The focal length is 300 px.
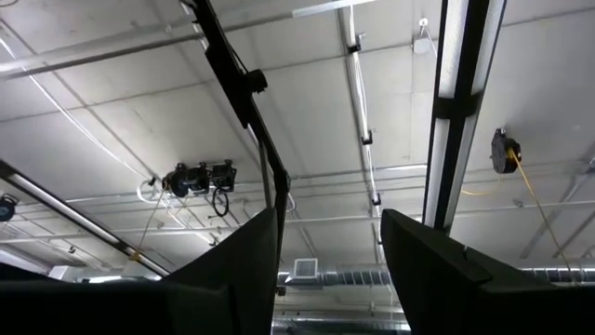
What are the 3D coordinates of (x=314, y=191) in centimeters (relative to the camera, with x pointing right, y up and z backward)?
(18.3, -27.1, -362.4)

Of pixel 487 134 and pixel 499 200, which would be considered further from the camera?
pixel 499 200

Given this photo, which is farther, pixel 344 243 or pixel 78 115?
pixel 344 243

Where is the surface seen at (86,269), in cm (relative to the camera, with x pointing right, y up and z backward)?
(-317.9, -150.4, -444.4)

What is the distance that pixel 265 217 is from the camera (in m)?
0.095

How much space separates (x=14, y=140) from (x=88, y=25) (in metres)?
1.814

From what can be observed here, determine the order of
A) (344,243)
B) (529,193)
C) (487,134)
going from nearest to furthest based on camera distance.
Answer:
(487,134) → (529,193) → (344,243)

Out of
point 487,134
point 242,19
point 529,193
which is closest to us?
point 242,19

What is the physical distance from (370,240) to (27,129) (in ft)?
13.813

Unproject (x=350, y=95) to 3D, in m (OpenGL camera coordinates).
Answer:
(0.418, 0.605, -2.481)

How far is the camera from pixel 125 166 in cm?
321.5

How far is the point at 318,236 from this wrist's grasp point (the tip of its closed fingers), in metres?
4.429

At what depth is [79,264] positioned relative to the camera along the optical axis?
175.60 inches

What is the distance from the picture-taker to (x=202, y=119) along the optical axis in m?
2.694

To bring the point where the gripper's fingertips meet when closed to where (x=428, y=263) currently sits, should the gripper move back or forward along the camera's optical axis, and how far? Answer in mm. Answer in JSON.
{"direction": "back", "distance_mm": 36}

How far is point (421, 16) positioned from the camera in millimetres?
1923

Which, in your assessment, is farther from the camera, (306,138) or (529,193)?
(529,193)

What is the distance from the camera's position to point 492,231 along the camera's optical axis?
3738 mm

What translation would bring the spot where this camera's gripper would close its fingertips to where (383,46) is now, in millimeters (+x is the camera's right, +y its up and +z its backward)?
(584, 879, -2007)

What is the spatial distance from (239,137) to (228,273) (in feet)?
9.359

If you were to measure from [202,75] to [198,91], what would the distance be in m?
0.182

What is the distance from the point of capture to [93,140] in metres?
2.917

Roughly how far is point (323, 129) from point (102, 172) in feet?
8.165

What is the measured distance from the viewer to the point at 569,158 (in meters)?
2.753

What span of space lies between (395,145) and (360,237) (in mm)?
1865

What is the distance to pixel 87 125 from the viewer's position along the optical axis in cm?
280.4

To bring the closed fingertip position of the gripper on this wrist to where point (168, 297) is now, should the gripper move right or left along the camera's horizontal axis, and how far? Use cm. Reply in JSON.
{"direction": "left", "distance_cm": 2.6}
